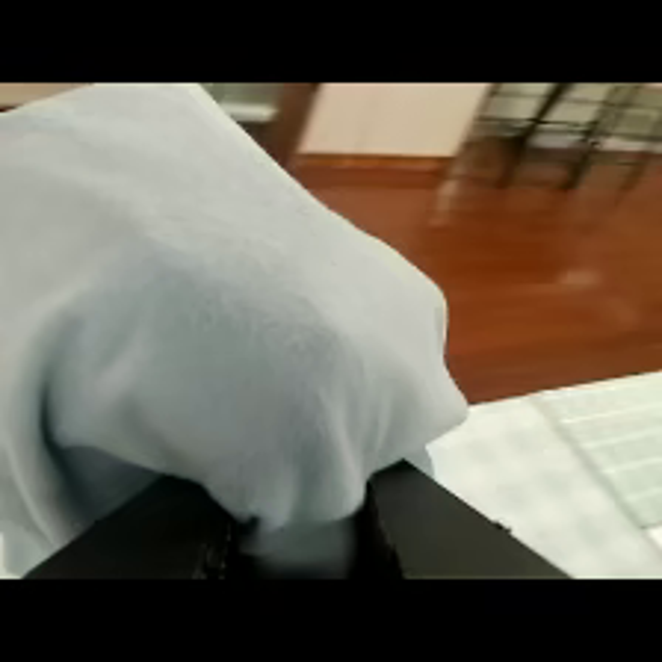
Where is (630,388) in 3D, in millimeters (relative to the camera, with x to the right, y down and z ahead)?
(530, 76, 1165)

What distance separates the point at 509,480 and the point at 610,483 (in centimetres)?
16.1

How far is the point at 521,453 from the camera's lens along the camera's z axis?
978 mm

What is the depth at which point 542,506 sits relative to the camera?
3.006 feet

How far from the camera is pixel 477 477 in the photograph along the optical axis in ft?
3.024

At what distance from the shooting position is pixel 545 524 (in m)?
0.894

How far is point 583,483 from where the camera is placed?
0.969 metres

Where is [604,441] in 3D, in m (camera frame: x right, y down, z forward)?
(0.436, 0.146, 1.046)

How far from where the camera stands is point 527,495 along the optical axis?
0.923m

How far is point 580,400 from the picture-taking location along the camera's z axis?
1.104 m

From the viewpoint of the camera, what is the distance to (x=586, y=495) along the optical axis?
0.954 meters

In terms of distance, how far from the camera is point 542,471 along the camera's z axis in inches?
37.95

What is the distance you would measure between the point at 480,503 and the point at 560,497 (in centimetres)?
12.5

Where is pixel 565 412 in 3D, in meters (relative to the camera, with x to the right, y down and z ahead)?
(0.390, 0.106, 1.074)

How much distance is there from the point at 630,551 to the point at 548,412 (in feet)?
0.764
